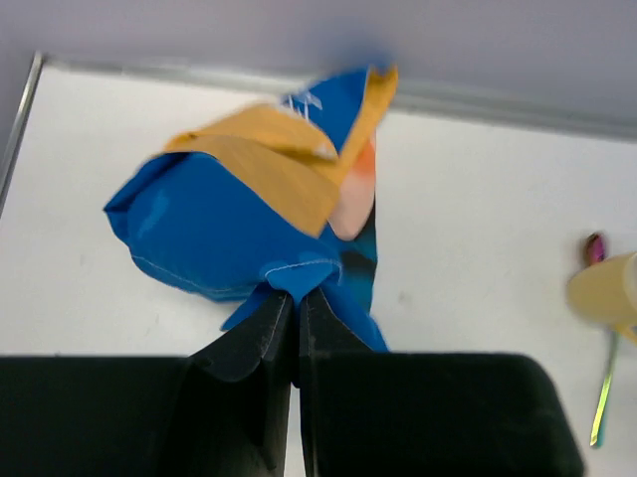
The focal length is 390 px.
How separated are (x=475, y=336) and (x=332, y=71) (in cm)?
38.4

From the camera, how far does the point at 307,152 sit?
1.458 feet

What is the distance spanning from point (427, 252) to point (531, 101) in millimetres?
274

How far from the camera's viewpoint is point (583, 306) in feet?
1.543

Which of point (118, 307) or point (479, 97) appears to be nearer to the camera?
point (118, 307)

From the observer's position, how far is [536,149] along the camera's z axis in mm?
515

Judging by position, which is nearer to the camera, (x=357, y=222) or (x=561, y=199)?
(x=357, y=222)

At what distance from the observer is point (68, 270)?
0.425 metres

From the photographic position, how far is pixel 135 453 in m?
0.030

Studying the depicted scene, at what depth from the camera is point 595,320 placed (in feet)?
1.544

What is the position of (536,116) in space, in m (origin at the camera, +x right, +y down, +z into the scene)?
(0.306, -0.176, 0.527)

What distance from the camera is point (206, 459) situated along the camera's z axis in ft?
0.153

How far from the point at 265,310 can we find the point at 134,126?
44.4cm

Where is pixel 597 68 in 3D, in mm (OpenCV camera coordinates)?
(367, -229, 496)

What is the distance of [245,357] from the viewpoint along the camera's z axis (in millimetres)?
77

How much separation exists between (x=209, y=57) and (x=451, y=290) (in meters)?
0.425

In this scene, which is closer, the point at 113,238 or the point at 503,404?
the point at 503,404
